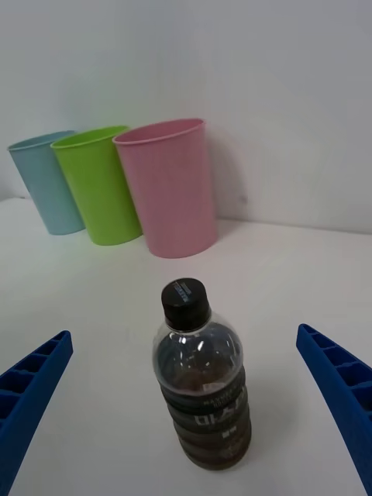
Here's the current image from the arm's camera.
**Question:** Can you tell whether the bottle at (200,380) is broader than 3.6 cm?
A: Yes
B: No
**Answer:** A: Yes

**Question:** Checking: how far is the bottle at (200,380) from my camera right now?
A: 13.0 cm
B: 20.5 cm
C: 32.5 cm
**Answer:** B: 20.5 cm

